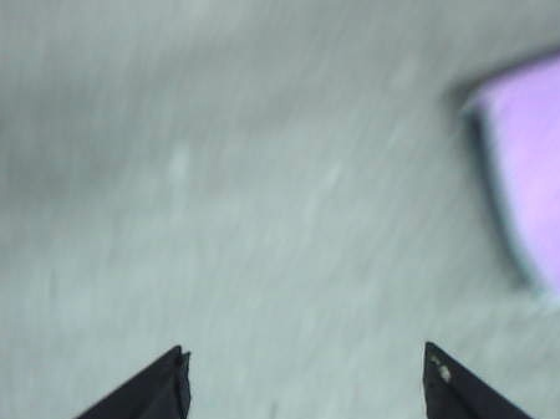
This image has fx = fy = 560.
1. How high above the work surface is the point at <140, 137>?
About 0.0 centimetres.
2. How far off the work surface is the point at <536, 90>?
About 2.1 centimetres.
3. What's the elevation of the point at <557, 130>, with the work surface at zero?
About 1.7 centimetres.
